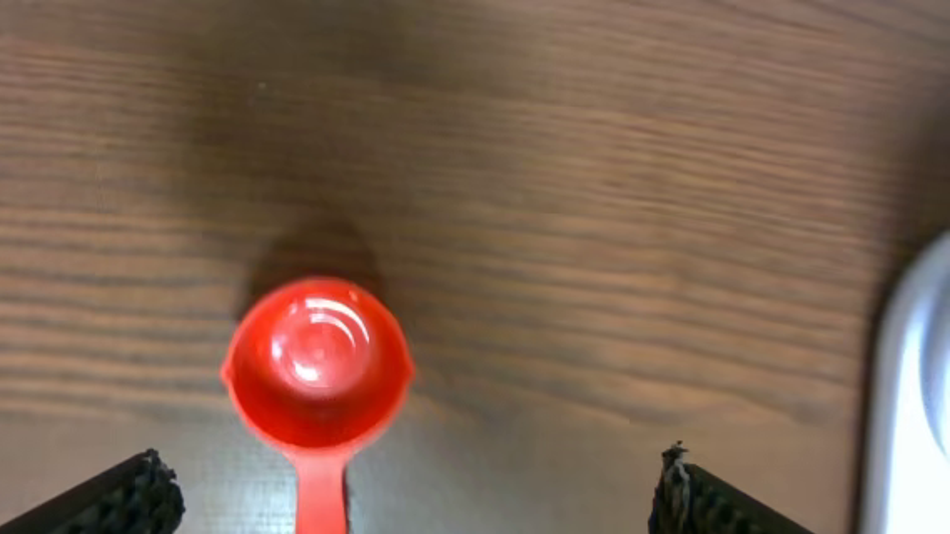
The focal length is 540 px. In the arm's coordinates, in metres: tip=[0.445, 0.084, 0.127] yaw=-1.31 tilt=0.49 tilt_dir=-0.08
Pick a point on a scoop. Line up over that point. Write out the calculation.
Scoop: pixel (318, 367)
Where the gripper would land: (363, 388)
Error right in the image ≈ -0.018 m
Error up in the image ≈ 0.008 m
Image right, in the arm's axes = (cos(yaw), sin(yaw)) = (cos(-1.31), sin(-1.31)) = (0.258, -0.966)
Image up, in the arm's axes = (-sin(yaw), cos(yaw)) = (0.966, 0.258)
Move = error right × image right + error up × image up = -0.018 × (0.258, -0.966) + 0.008 × (0.966, 0.258) = (0.003, 0.019) m
Target = tip + move = (0.445, 0.084) + (0.003, 0.019) = (0.448, 0.103) m
Distance to move = √(0.003² + 0.019²) = 0.019 m
Lined up to begin with (within 0.02 m)? 0.019 < 0.02, so yes
